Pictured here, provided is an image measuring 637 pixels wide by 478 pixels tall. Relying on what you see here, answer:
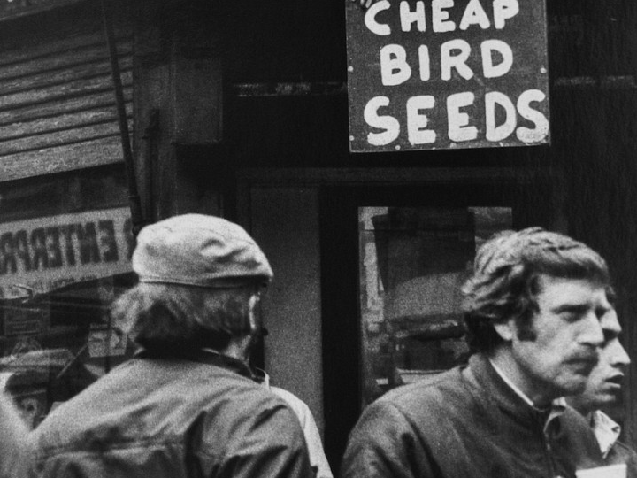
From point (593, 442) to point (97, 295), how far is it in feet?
9.78

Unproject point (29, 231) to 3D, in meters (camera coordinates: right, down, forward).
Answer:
(-1.42, -0.04, 6.61)

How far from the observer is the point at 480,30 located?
511cm

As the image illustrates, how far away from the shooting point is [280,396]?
4115 millimetres

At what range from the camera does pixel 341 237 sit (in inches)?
247

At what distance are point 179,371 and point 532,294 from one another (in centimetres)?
111

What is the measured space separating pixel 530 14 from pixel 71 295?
8.67 feet

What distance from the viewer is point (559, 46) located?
18.5ft

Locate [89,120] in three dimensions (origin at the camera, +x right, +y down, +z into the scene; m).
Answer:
(-1.11, -0.58, 6.49)

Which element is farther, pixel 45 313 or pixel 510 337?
pixel 45 313

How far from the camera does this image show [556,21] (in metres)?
5.56

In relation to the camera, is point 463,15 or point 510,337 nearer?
point 510,337

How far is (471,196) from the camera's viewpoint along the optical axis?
19.7ft

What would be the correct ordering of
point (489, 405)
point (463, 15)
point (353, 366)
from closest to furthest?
point (489, 405), point (463, 15), point (353, 366)

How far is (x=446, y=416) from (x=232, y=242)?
2.80ft

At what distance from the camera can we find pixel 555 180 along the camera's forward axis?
5.38 metres

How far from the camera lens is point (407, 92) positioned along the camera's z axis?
520cm

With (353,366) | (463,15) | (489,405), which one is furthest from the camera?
(353,366)

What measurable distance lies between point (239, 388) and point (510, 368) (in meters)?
0.82

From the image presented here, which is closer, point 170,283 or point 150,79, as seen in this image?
point 170,283

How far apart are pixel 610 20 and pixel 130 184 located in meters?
2.31

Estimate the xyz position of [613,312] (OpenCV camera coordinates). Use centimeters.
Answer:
(96, 24, 419)

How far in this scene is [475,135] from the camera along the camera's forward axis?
202 inches
